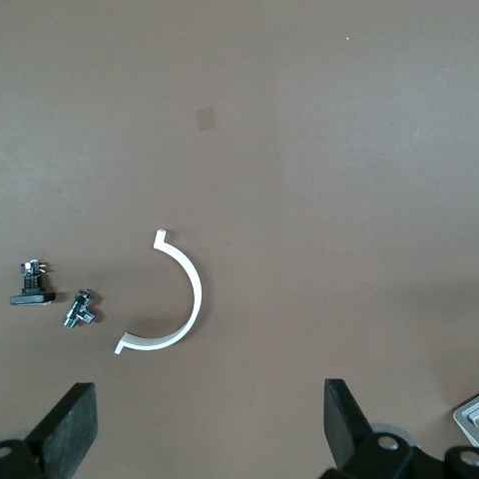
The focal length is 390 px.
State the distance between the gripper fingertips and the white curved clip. 43.3 cm
